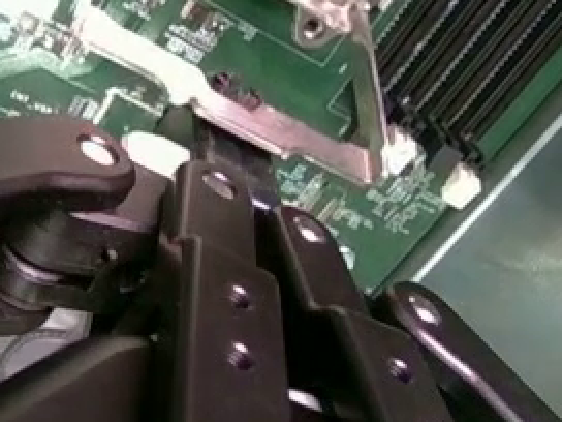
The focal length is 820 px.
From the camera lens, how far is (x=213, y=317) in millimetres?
89

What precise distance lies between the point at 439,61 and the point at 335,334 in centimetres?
11.7

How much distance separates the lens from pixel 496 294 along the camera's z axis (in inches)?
8.27

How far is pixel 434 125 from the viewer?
0.681 ft

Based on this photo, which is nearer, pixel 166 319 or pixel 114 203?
pixel 166 319

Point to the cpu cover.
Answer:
[147,56]

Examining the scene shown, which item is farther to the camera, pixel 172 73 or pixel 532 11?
pixel 532 11

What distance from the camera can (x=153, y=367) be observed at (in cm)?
8.6

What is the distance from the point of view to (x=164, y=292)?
0.098 meters

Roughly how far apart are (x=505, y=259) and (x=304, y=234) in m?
0.097

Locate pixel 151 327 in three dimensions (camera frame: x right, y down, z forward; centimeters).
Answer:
(-1.6, 1.4, 9.8)

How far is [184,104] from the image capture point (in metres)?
0.158

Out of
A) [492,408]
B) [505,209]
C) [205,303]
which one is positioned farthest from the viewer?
[505,209]

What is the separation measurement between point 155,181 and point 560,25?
0.121 m

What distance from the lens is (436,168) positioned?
0.203 meters

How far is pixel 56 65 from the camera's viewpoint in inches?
7.62

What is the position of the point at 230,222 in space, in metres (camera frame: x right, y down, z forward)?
(-0.008, 0.002, 0.119)

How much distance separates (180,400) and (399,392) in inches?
1.18
